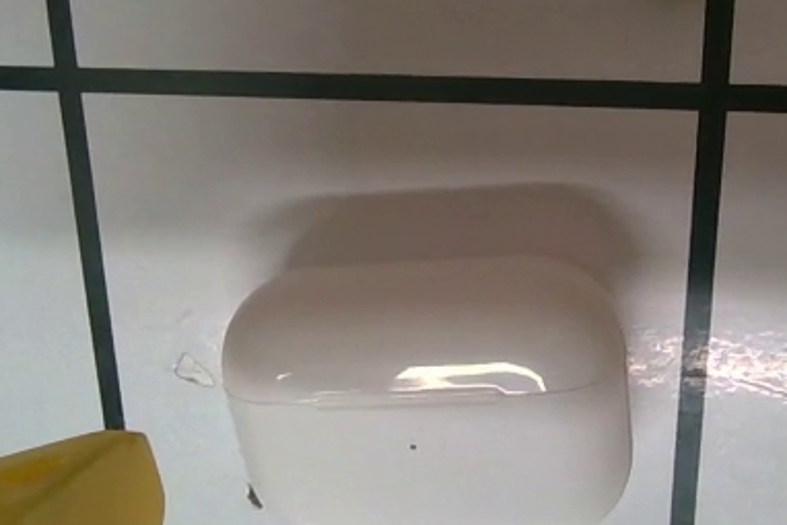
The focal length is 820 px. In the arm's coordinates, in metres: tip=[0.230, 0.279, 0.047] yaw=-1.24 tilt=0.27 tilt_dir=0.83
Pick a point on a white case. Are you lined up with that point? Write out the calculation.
White case: at (429, 388)
Going straight down, the gripper lands at: (550, 383)
Gap right in the image ≈ -0.016 m
Gap up in the image ≈ -0.001 m
Image right, in the arm's axes = (cos(yaw), sin(yaw)) = (cos(-1.24), sin(-1.24)) = (0.325, -0.946)
Image up, in the arm's axes = (-sin(yaw), cos(yaw)) = (0.946, 0.325)
Move = gap right × image right + gap up × image up = -0.016 × (0.325, -0.946) + (-0.001) × (0.946, 0.325) = (-0.006, 0.015) m
Goal = tip + move = (0.230, 0.279) + (-0.006, 0.015) = (0.224, 0.294) m
Length of the move = √((-0.006)² + 0.015²) = 0.016 m
Lined up (within 0.02 m)? 0.016 < 0.02, so yes
